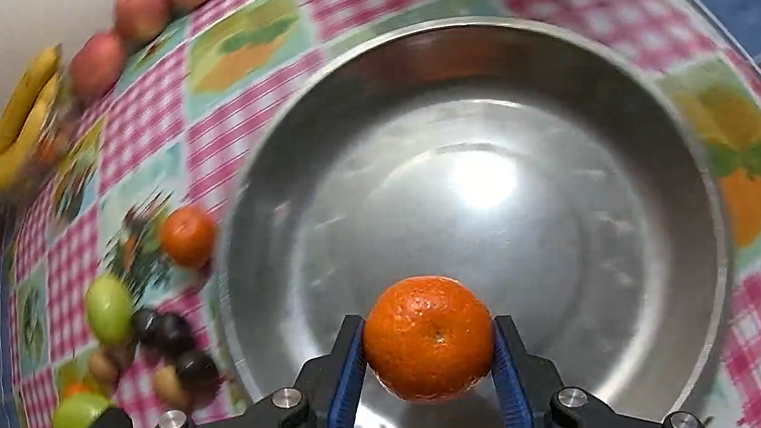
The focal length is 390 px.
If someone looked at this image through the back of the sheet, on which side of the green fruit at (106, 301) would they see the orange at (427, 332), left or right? left
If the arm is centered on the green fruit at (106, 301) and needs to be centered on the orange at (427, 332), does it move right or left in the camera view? right
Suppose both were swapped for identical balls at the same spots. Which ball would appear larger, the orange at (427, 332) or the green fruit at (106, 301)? the orange
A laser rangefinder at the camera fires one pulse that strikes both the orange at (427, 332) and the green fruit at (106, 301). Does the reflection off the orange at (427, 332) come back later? no
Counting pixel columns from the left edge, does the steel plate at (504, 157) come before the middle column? no
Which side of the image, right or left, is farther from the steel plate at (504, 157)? left
